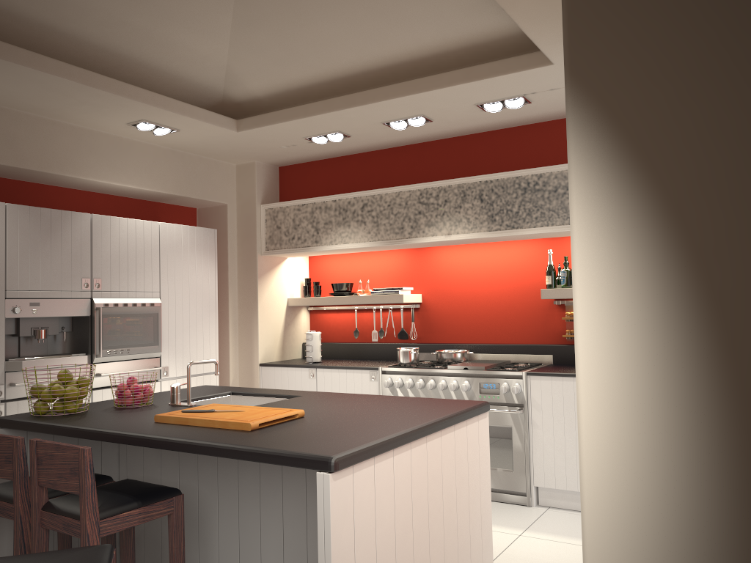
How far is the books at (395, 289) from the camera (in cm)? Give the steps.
Opposite edges: (371, 290), (413, 289)
True span ≈ 40.3 cm
Apparent span = √((413 - 371)² + (290 - 289)²) = 42 px
Focal length ≈ 650 px
Distance = focal length × true span / apparent span = 650 × 40.3 / 42 = 623.7 cm
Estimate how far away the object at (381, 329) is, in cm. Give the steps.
Opposite edges: (379, 307), (382, 338)
True span ≈ 30.7 cm
Apparent span = √((382 - 379)² + (338 - 307)²) = 31 px
Distance = focal length × true span / apparent span = 650 × 30.7 / 31 = 643.7 cm
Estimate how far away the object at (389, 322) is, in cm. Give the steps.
Opposite edges: (391, 306), (385, 337)
True span ≈ 31.5 cm
Apparent span = √((391 - 385)² + (337 - 306)²) = 32 px
Distance = focal length × true span / apparent span = 650 × 31.5 / 32 = 639.8 cm
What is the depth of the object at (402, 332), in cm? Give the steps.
Opposite edges: (400, 307), (406, 339)
True span ≈ 32.2 cm
Apparent span = √((406 - 400)² + (339 - 307)²) = 33 px
Distance = focal length × true span / apparent span = 650 × 32.2 / 33 = 634.2 cm
